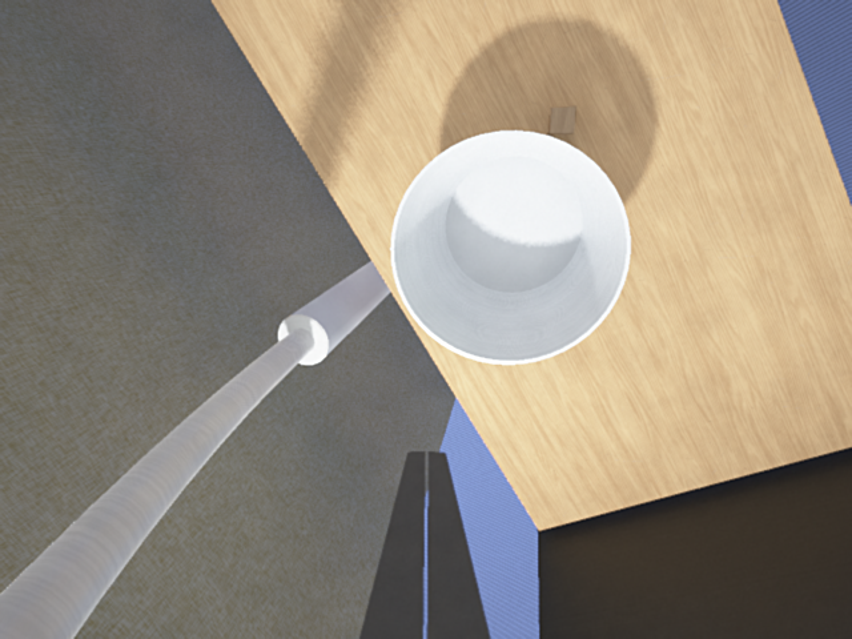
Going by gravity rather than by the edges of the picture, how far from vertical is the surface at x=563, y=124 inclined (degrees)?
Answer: Approx. 90°.
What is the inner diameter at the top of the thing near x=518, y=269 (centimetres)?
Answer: Approx. 22 centimeters.
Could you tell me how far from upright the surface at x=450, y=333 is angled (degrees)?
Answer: Approx. 4°.
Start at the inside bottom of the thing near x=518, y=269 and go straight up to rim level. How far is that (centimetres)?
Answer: Approx. 19 centimeters.
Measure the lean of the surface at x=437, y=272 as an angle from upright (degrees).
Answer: Approx. 7°.
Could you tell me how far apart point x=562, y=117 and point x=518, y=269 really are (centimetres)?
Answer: Approx. 20 centimeters.
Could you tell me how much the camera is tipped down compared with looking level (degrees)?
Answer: Approx. 66°.
